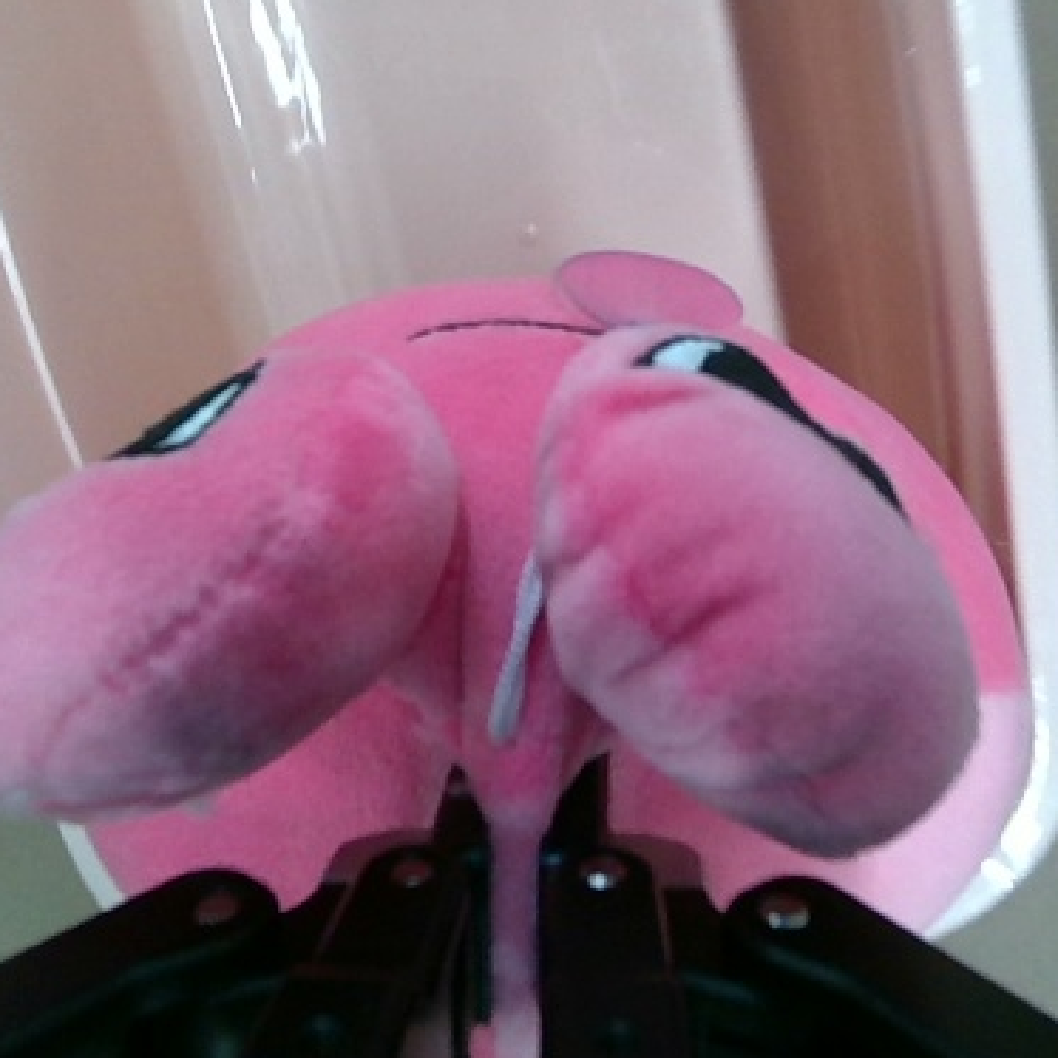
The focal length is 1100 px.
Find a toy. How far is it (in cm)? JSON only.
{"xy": [509, 531], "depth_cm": 14.2}
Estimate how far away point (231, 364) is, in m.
0.337
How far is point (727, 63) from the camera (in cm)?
32.6
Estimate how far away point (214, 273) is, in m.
0.335
